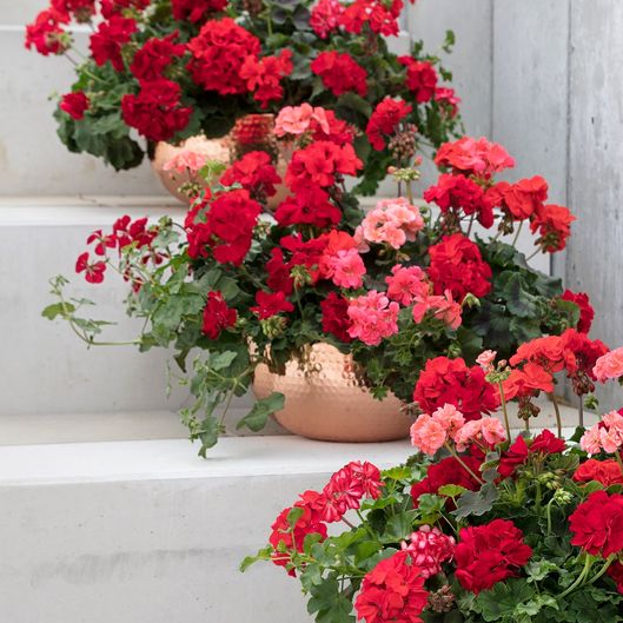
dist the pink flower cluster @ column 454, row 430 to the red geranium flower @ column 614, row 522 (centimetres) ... 25
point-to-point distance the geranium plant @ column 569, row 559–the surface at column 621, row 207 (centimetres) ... 105
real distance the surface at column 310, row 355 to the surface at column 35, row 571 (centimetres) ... 52
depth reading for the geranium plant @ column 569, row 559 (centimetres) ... 284
